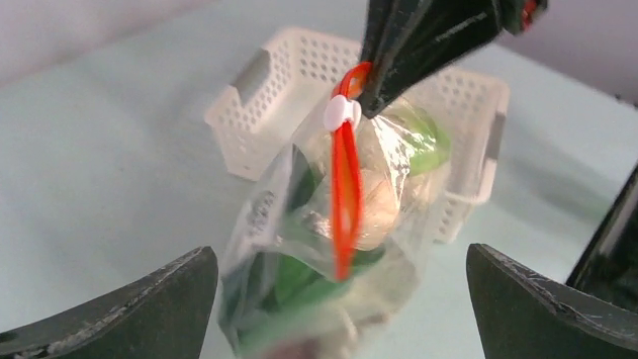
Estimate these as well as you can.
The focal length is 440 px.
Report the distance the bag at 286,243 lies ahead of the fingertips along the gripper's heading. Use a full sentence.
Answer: The remaining forward travel before the fingers are even with the bag at 286,243 is 26 mm.
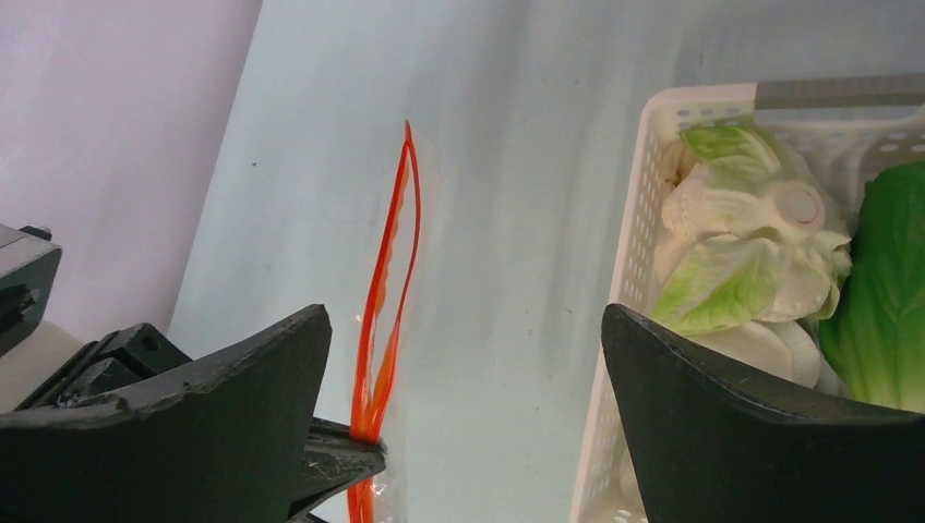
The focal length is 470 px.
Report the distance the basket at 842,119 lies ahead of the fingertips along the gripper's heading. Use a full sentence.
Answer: The remaining forward travel before the fingers are even with the basket at 842,119 is 163 mm.
